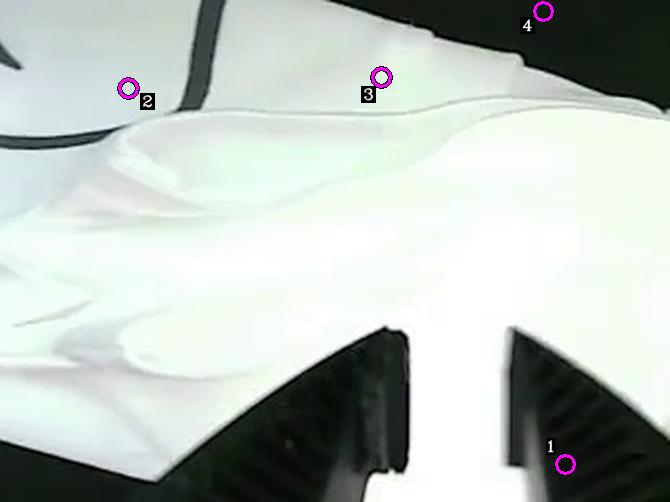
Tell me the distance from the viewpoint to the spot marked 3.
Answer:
I'd estimate 0.173 m.
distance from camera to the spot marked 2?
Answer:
0.184 m.
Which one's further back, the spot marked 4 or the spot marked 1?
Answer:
Probably the spot marked 4.
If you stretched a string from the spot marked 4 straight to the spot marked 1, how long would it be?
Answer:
Looks like 0.102 m.
